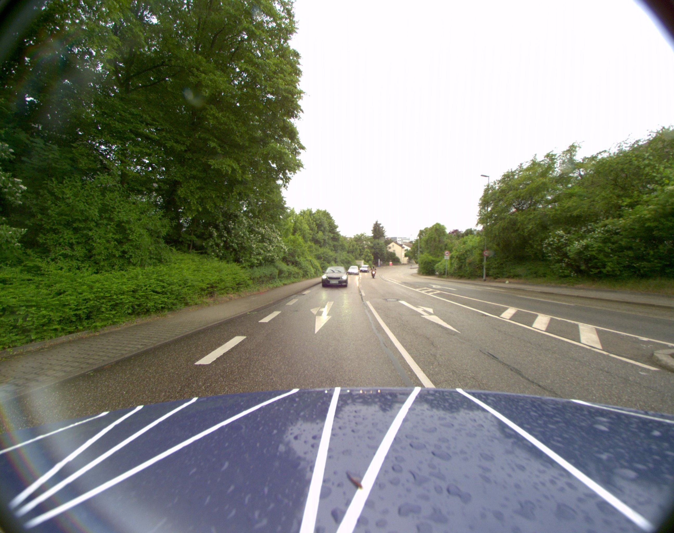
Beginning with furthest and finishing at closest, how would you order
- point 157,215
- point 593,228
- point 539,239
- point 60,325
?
point 539,239 > point 593,228 > point 157,215 > point 60,325

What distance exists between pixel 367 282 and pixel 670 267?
1880 centimetres

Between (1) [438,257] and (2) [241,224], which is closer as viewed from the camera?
(2) [241,224]

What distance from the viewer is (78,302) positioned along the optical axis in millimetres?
5131

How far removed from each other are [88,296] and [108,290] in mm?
339

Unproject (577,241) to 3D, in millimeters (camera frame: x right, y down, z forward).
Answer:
(14138, -1635, 13986)

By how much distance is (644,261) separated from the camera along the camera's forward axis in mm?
11422

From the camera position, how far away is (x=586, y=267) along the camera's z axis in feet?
46.1

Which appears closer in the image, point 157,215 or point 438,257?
point 157,215

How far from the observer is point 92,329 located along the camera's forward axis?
528 centimetres

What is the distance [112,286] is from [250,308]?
13.4 feet

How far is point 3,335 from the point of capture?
4061mm

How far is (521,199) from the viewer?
698 inches

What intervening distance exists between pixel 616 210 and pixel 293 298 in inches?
697

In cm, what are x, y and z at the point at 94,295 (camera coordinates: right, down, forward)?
(-542, 59, 527)

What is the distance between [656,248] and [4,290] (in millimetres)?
21928

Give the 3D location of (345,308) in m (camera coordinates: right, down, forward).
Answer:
(0.30, 1.65, 9.92)

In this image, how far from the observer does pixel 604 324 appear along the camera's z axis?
22.4 ft

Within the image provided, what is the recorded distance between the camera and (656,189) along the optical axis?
10.9 metres

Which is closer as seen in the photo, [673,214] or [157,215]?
[157,215]

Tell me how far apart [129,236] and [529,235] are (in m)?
22.1

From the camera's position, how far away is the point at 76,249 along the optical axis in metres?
6.01

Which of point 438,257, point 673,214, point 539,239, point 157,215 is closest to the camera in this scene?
point 157,215
